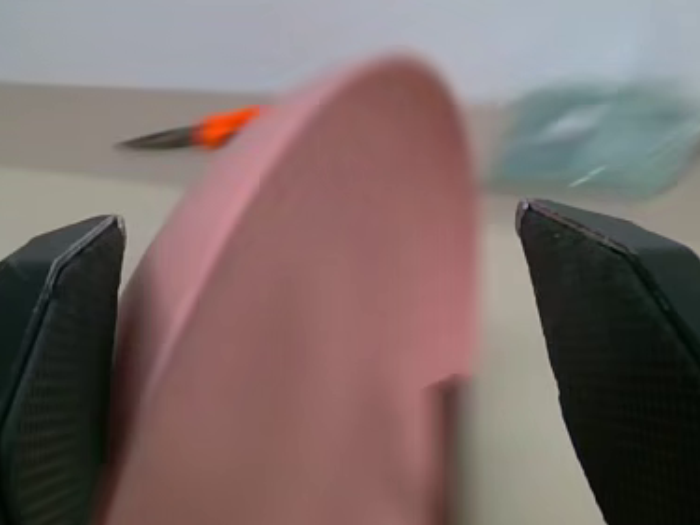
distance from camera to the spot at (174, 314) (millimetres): 81
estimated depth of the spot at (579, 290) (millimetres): 88
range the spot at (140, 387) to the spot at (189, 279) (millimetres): 13
